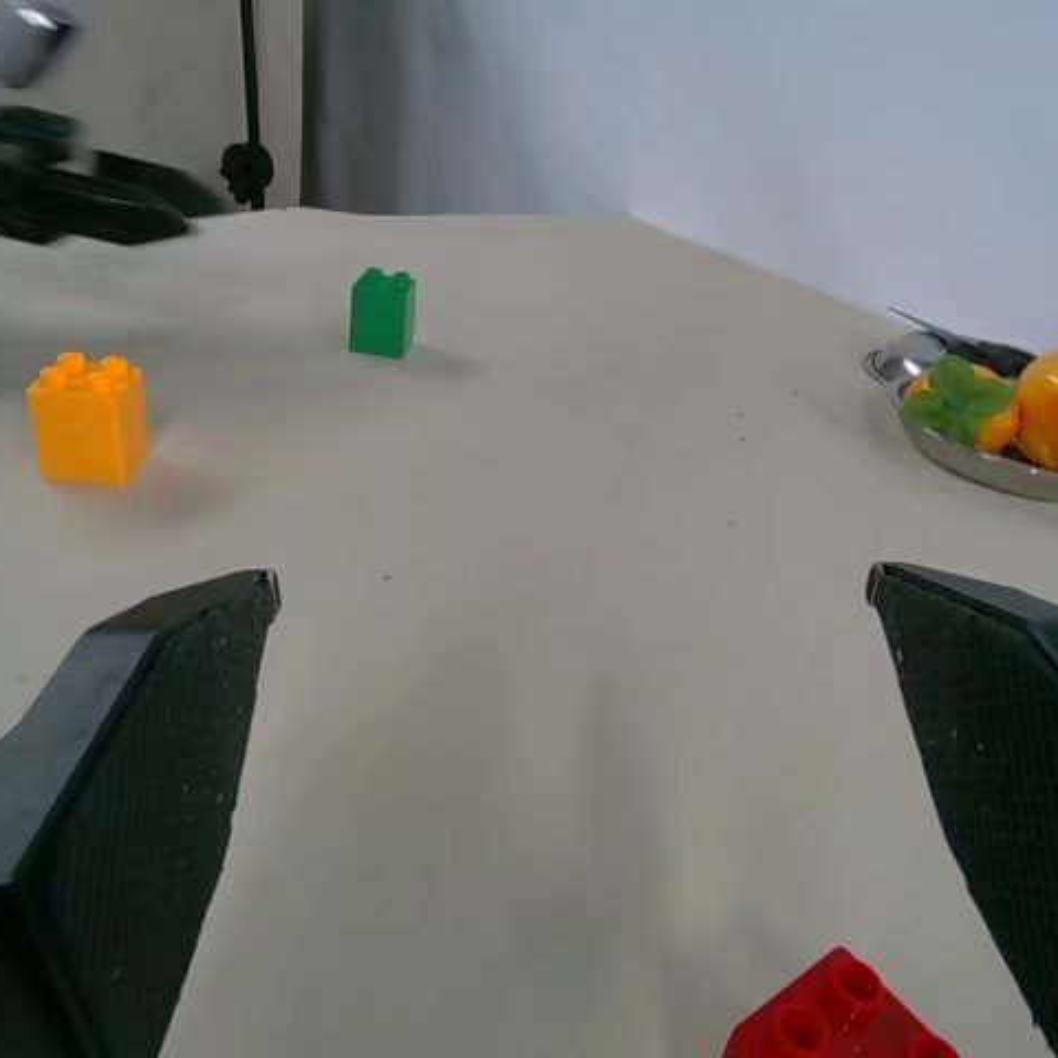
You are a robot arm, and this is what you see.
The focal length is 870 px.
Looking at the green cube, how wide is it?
A gripper closing on the green cube needs an opening of about 3.4 cm.
